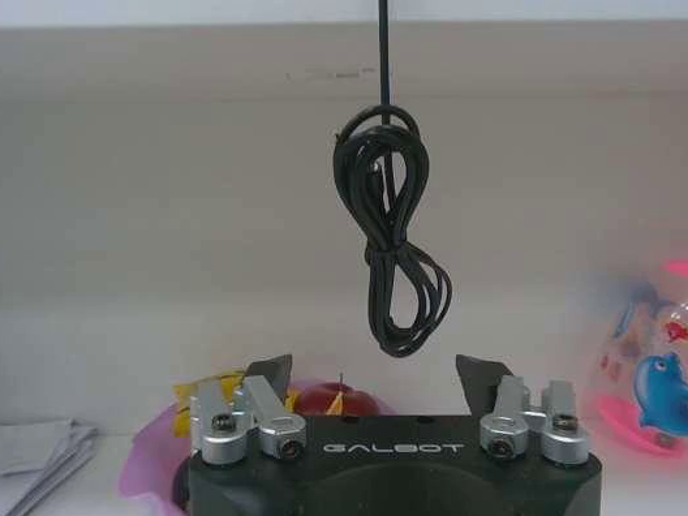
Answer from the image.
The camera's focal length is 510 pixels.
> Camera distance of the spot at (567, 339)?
0.509 m
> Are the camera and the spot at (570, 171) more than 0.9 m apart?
No
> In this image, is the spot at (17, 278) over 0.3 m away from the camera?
Yes
